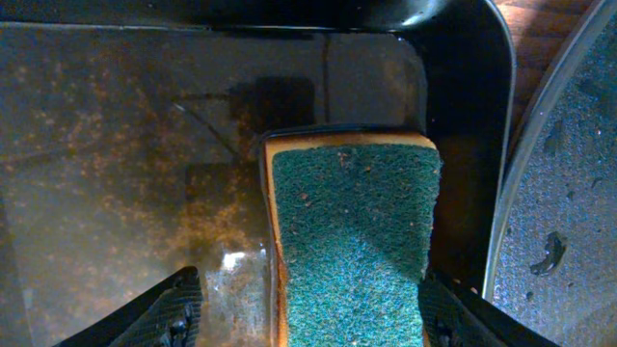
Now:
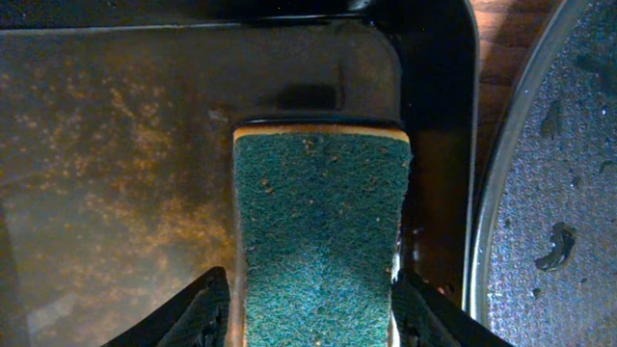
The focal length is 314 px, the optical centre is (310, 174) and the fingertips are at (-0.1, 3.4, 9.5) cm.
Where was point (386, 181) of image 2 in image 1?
[418, 188]
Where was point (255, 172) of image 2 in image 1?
[295, 187]
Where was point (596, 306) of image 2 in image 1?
[579, 307]
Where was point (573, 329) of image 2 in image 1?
[558, 328]
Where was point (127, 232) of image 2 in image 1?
[145, 235]
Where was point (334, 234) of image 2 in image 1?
[367, 240]
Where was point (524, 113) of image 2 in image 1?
[537, 133]
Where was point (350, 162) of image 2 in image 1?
[383, 171]
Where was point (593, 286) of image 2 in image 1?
[578, 290]
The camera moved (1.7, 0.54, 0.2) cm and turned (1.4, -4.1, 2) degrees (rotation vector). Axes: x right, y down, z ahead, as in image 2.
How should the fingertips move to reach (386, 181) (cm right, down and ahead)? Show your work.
In image 1: (418, 188)
Lens distortion: small
With the camera's turn undone = (418, 188) rotated by (-1.4, 4.1, -2) degrees = (445, 192)
Disparity in x = 445 - 386 = 59 px
Pixels from centre = 445 - 310 = 135 px
Depth = (focal length * move right - pixels from centre * move ahead) / disparity = (314 * 1.7 - 135 * 0.2) / 59 = (533.8 - 27) / 59 = 506.8 / 59 = 8.6 cm
Right of the camera = (x - centre x) * depth / focal length = (386 - 310) * 8.6 / 314 = 2.1 cm
Down from the camera = (y - centre y) * depth / focal length = (181 - 174) * 8.6 / 314 = 0.2 cm
Offset = (right, down, depth) - fingertips = (2.1, 0.2, 8.6) - (-0.1, 3.4, 9.5) = (2.2, -3.2, -0.9) cm
If I closed now, would that point be between the fingertips? no
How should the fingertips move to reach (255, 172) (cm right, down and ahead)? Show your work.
In image 1: (295, 187)
Lens distortion: small
With the camera's turn undone = (295, 187) rotated by (-1.4, 4.1, -2) degrees = (318, 195)
Disparity in x = 318 - 255 = 63 px
Pixels from centre = 318 - 310 = 8 px
Depth = (focal length * move right - pixels from centre * move ahead) / disparity = (314 * 1.7 - 8 * 0.2) / 63 = (533.8 - 1.6) / 63 = 532.2 / 63 = 8.4 cm
Right of the camera = (x - centre x) * depth / focal length = (255 - 310) * 8.4 / 314 = -1.5 cm
Down from the camera = (y - centre y) * depth / focal length = (172 - 174) * 8.4 / 314 = -0.1 cm
Offset = (right, down, depth) - fingertips = (-1.5, -0.1, 8.4) - (-0.1, 3.4, 9.5) = (-1.4, -3.5, -1.1) cm
If I closed now, would that point be between the fingertips? no
